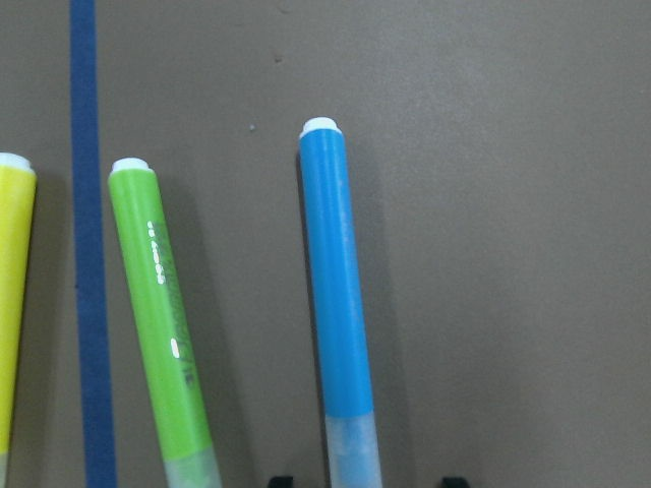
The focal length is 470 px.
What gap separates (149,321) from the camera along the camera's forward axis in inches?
5.68

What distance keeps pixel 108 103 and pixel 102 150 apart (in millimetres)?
19

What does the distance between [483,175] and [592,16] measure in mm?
78

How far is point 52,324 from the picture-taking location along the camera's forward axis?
0.515 ft

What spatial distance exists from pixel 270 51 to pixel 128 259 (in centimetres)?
9.2

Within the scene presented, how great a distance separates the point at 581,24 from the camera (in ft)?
0.58

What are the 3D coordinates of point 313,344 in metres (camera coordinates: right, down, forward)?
(-0.004, 0.034, 0.155)

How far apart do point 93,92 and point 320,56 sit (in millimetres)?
86

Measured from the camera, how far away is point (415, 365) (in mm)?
153

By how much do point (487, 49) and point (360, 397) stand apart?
0.438 ft

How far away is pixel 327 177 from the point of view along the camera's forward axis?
149 millimetres

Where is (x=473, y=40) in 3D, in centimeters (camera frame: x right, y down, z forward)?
(5.5, -7.6, 17.6)

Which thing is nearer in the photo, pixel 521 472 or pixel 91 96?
pixel 521 472

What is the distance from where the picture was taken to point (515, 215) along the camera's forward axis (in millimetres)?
163

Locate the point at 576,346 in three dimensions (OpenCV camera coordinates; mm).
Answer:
(83, 34, 154)

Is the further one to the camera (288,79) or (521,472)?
(288,79)

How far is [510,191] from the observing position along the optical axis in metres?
0.16

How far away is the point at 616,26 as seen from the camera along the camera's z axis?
0.579 feet

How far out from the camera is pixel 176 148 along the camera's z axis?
0.17 meters

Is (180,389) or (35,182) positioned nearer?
(180,389)

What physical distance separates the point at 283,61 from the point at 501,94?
8.2 cm
